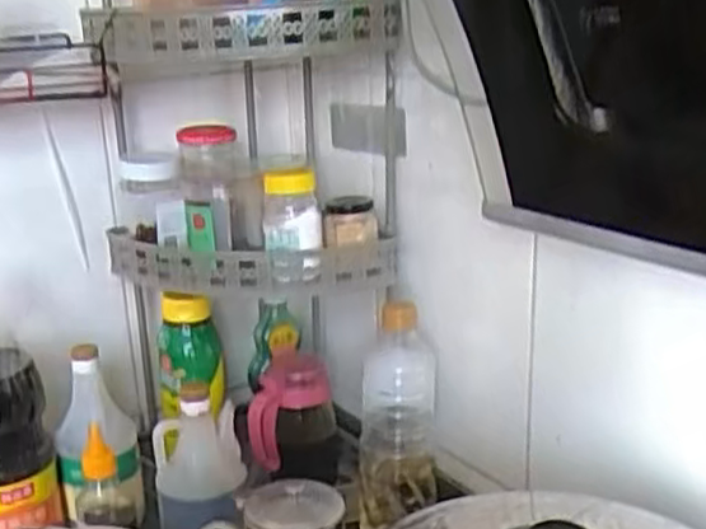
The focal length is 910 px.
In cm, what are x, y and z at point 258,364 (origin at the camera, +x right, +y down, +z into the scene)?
(-11.4, 12.0, 107.8)

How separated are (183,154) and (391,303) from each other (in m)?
0.278

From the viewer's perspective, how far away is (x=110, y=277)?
0.974 m

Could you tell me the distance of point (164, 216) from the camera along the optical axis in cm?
92.9

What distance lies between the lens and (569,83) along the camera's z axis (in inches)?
24.87

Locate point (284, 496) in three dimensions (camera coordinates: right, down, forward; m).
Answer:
(-0.059, 0.200, 0.765)

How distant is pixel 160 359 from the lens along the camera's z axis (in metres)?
0.966

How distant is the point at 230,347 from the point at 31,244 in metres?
0.276

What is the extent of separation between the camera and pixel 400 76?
2.860 ft

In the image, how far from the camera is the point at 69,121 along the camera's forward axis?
2.826 ft

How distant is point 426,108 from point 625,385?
1.092 feet

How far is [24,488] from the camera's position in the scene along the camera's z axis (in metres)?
0.854

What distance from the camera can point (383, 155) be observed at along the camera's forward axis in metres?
0.952

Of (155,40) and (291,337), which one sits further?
(291,337)

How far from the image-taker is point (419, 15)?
2.770 ft

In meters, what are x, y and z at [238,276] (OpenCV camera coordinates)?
(-0.112, 0.012, 0.878)

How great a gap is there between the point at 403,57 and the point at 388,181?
14.9 centimetres

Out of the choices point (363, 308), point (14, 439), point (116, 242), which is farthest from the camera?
point (363, 308)

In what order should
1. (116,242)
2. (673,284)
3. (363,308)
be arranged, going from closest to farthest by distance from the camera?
(673,284)
(116,242)
(363,308)

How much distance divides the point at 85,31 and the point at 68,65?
108 millimetres

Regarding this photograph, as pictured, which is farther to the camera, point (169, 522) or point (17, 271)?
point (17, 271)

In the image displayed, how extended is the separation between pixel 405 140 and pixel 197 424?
13.70 inches

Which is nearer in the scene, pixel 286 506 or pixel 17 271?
pixel 286 506
